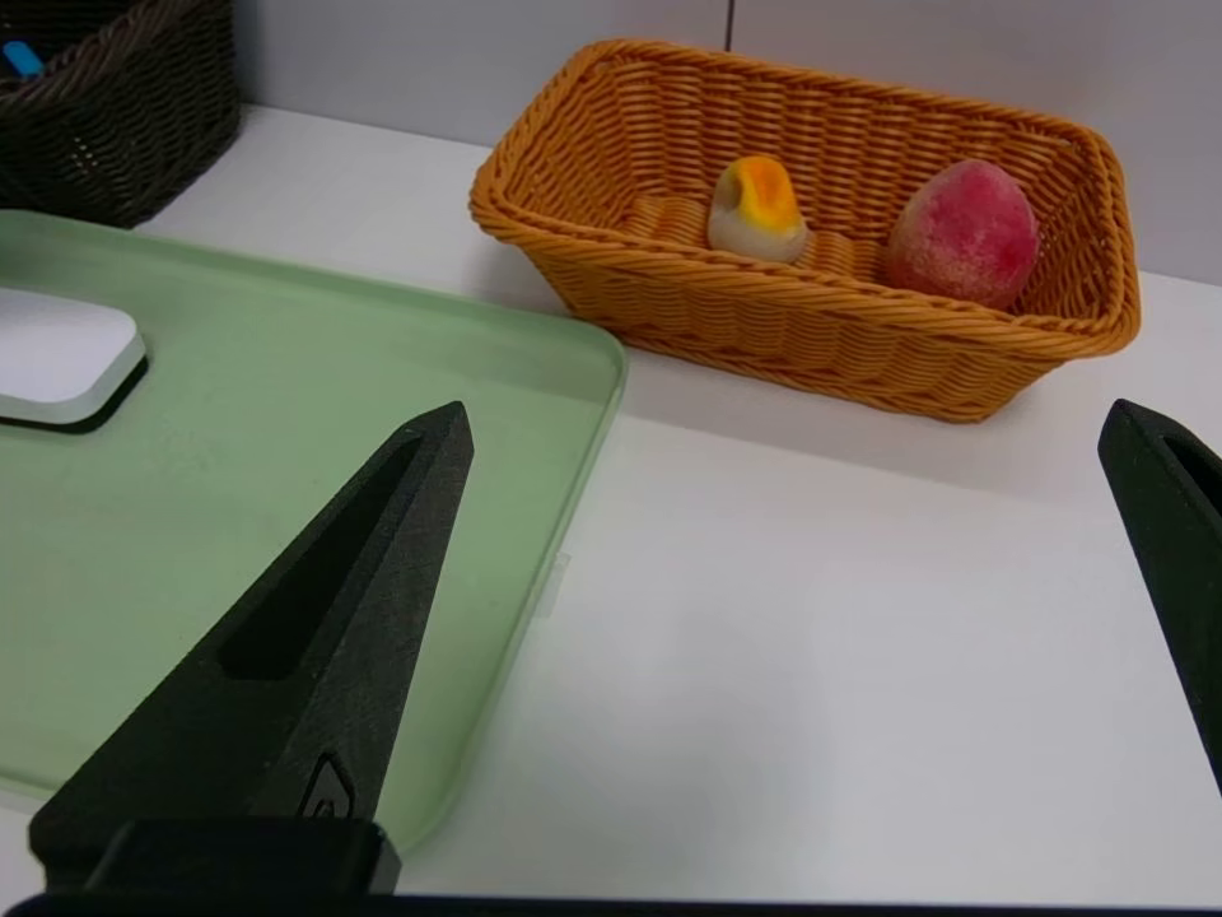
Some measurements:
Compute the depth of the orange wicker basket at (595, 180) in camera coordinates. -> 18.2 inches
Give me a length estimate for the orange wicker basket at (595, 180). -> 11.5 inches
